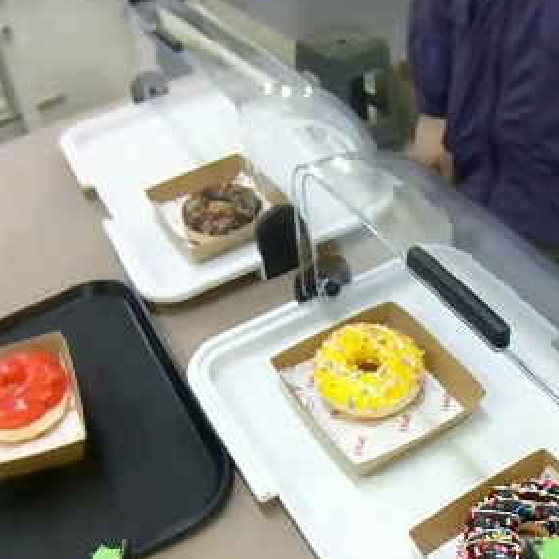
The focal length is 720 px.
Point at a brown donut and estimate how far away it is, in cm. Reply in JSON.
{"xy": [216, 210], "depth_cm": 77.8}
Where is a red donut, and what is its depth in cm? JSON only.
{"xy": [18, 396], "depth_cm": 54.6}
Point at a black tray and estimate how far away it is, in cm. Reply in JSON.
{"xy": [151, 477], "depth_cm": 56.8}
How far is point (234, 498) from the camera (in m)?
0.549
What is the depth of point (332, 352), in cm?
60.4
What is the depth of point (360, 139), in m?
0.649
